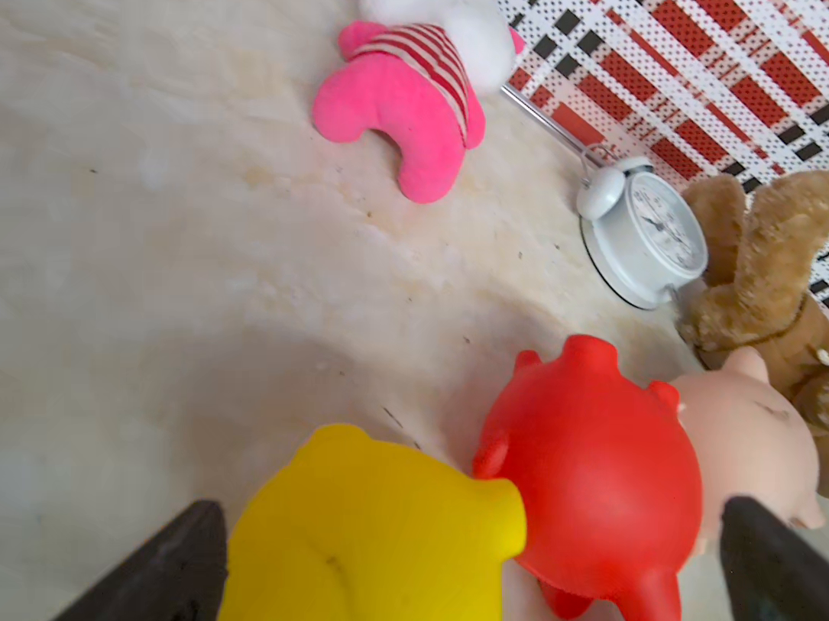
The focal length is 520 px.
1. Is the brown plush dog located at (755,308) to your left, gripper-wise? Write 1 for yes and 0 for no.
0
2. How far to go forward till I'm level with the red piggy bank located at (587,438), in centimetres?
Close to 11.0 cm.
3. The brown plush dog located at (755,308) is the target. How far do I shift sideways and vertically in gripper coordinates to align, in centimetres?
The gripper should go 24.0 cm right and 15.7 cm down.
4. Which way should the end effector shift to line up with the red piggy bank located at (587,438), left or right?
Easy: right.
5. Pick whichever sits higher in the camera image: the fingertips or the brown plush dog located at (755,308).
The brown plush dog located at (755,308) is higher in the camera image.
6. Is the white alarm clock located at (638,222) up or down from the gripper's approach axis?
It's down in the gripper's frame.
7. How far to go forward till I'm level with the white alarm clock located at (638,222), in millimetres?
331 mm forward.
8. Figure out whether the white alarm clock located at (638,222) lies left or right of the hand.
From what I can see, right.
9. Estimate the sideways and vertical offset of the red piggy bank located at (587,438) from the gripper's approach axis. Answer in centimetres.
The alignment correction needed for the red piggy bank located at (587,438) in the gripper frame is 5.5 cm right and 9.8 cm down.
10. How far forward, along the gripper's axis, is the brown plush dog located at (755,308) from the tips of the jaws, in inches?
11.7 in from the fingertips.
